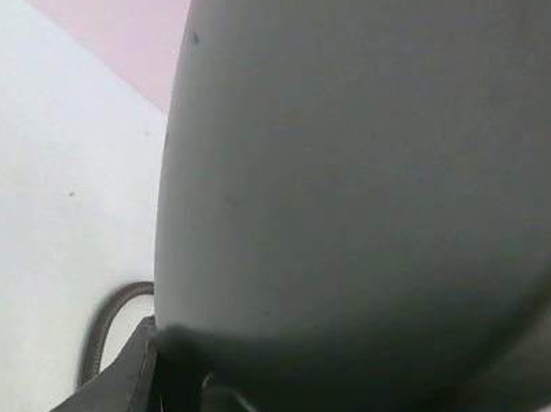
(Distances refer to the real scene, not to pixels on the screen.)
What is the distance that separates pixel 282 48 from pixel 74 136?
50.3 centimetres

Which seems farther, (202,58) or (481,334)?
(202,58)

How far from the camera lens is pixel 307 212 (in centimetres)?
7.7

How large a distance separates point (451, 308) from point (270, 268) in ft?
0.100

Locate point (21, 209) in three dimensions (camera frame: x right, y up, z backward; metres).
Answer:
(-0.211, -0.002, -0.428)

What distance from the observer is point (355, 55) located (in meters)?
0.073

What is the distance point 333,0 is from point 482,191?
0.119 feet

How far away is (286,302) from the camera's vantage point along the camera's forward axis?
0.258 feet

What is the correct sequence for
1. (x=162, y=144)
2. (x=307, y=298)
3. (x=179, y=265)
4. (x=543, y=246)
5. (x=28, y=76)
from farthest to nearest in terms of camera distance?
1. (x=162, y=144)
2. (x=28, y=76)
3. (x=179, y=265)
4. (x=307, y=298)
5. (x=543, y=246)

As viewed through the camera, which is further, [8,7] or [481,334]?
[8,7]

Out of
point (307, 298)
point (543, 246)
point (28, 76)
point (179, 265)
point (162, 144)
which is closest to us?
point (543, 246)

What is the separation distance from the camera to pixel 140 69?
2.237ft

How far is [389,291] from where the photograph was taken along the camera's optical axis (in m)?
0.065

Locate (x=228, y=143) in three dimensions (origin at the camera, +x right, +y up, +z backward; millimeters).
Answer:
(-8, 11, -95)

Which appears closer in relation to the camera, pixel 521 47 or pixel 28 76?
pixel 521 47

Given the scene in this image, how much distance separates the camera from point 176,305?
0.348 feet

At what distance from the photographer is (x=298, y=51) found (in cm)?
8.2

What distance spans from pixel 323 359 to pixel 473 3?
1.79 inches

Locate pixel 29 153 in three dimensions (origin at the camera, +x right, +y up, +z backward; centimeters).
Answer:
(-22.1, 4.8, -46.8)

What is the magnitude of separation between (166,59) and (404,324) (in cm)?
66.4

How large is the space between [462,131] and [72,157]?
0.515 metres

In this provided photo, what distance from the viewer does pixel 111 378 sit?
0.317 ft

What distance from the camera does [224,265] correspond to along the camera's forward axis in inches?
3.62
